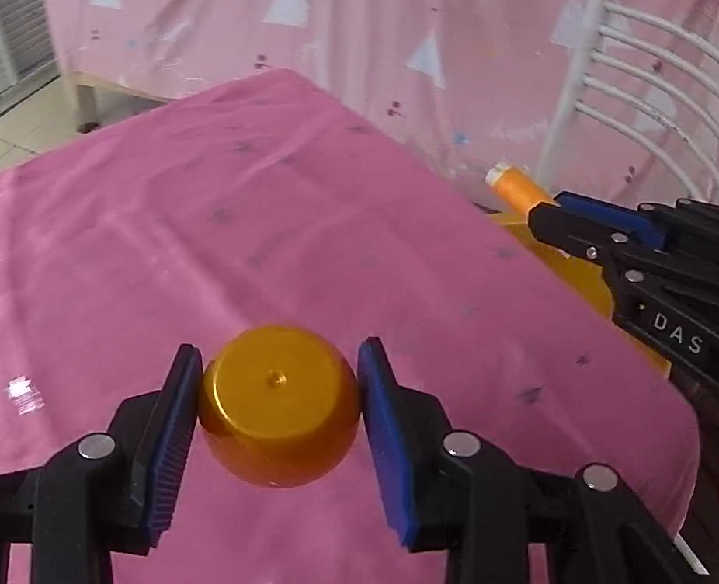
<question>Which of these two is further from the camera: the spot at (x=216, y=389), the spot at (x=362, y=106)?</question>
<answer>the spot at (x=362, y=106)</answer>
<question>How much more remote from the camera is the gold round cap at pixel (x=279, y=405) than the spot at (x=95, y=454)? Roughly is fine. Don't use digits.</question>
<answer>three centimetres</answer>
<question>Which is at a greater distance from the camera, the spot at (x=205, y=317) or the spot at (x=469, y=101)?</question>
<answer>the spot at (x=469, y=101)</answer>
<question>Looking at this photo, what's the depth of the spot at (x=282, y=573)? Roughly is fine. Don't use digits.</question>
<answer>fifteen centimetres</answer>
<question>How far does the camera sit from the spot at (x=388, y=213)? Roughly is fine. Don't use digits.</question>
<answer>twenty-six centimetres</answer>
